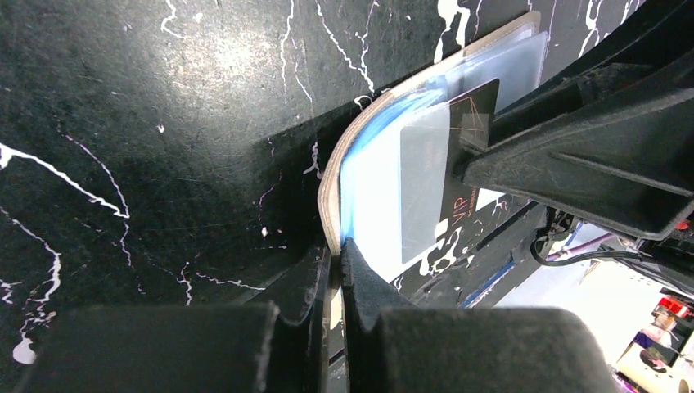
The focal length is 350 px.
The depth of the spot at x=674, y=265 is 32 centimetres.
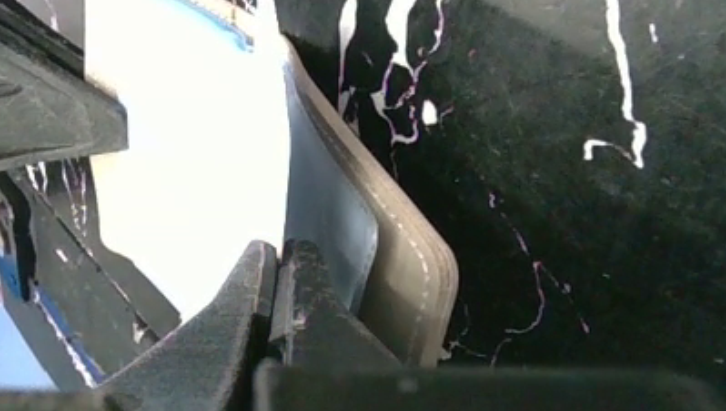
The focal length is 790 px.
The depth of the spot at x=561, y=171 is 13 centimetres.
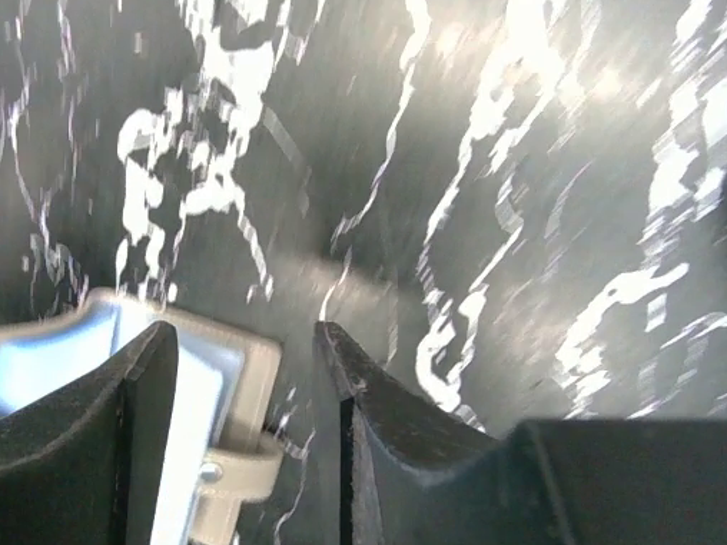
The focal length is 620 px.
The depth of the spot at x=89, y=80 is 24 centimetres.
